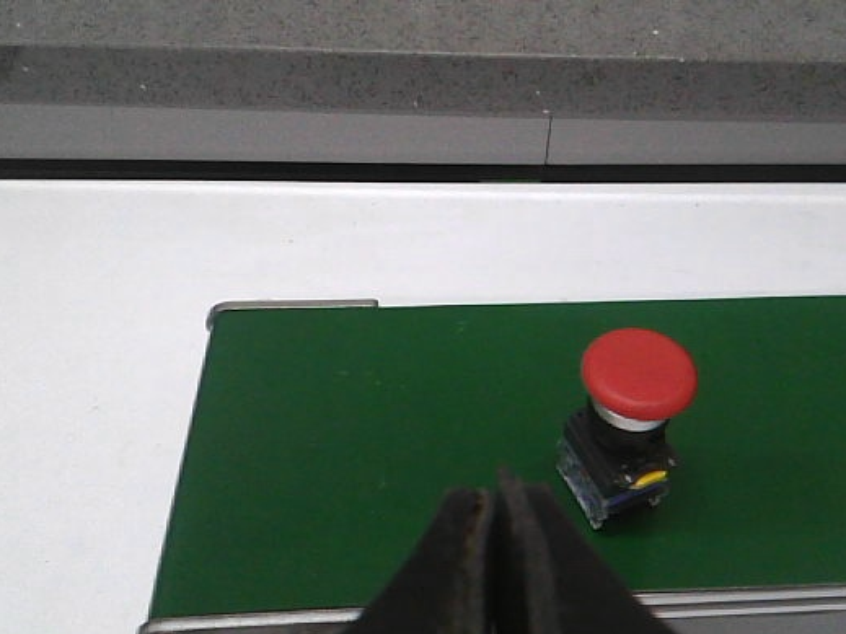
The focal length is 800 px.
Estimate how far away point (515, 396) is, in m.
0.35
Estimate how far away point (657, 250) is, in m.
0.52
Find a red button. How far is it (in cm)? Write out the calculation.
Location: (639, 374)
Opposite edges: (582, 374), (696, 374)
Apparent span = 696 - 582 = 114 px
Actual span ≈ 3.7 cm
Depth = focal length * actual span / apparent span = 800 * 3.7 / 114 = 26.0 cm
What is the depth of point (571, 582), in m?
0.09
